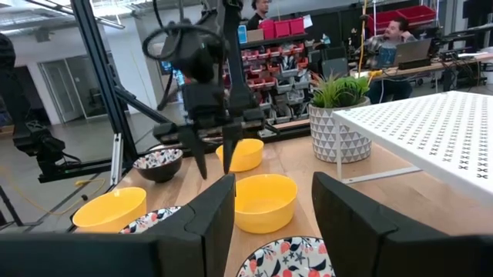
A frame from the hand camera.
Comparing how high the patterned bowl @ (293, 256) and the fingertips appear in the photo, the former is lower.
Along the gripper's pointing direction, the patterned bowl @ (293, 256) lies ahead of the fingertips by 11.0 cm.
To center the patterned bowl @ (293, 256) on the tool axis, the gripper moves 3.8 cm to the right and 15.5 cm down.
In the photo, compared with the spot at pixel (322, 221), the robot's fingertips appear higher.
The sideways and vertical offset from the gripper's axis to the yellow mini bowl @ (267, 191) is 2.3 cm to the right and 18.6 cm down.
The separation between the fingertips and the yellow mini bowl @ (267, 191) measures 34.5 cm.
